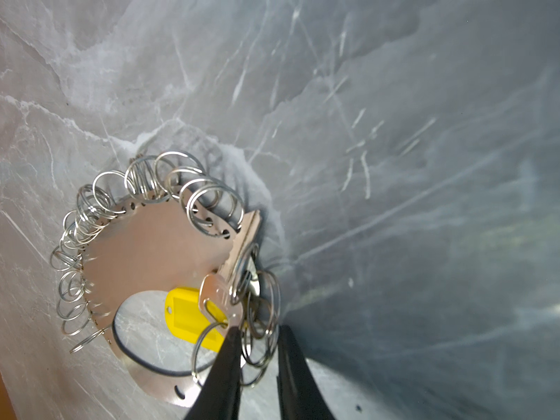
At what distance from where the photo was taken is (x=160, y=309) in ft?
0.448

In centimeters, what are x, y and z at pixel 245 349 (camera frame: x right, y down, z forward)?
(-1.5, 5.7, 10.3)

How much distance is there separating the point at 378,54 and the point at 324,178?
35mm

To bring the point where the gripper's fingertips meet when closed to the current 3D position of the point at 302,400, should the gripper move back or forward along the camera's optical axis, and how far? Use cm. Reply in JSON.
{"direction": "back", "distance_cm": 3.4}

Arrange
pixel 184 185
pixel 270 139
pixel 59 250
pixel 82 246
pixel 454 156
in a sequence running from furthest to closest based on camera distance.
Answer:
pixel 59 250 → pixel 82 246 → pixel 184 185 → pixel 270 139 → pixel 454 156

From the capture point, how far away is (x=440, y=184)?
67 millimetres

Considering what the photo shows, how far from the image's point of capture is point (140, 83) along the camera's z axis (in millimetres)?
108

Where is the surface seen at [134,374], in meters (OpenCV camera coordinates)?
(-0.106, 0.111, 0.165)

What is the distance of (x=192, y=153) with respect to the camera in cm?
10.2

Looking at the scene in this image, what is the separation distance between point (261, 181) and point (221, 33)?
54 mm

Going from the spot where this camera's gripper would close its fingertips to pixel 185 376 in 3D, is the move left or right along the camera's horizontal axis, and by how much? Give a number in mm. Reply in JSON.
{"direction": "left", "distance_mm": 46}

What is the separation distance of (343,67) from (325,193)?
3.6 centimetres

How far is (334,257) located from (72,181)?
0.610 ft

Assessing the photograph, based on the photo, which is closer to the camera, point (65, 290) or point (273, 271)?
point (273, 271)

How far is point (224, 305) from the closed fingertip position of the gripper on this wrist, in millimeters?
18

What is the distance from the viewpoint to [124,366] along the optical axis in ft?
0.563

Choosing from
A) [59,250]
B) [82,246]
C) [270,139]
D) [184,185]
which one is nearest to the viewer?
[270,139]

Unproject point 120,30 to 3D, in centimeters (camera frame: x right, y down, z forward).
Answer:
(-7.9, -8.3, 10.7)

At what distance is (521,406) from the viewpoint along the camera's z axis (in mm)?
70

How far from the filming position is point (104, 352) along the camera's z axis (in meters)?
0.184

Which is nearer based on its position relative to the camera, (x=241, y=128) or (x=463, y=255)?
(x=463, y=255)

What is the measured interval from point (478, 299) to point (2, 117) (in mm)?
351

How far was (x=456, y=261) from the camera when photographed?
6.9 centimetres

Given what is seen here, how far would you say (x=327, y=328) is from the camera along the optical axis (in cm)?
9.0

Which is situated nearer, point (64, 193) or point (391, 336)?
point (391, 336)

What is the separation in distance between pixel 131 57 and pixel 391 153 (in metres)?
0.123

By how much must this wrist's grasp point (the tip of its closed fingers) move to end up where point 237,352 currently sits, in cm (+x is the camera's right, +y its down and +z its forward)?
(-0.5, -0.3, -1.6)
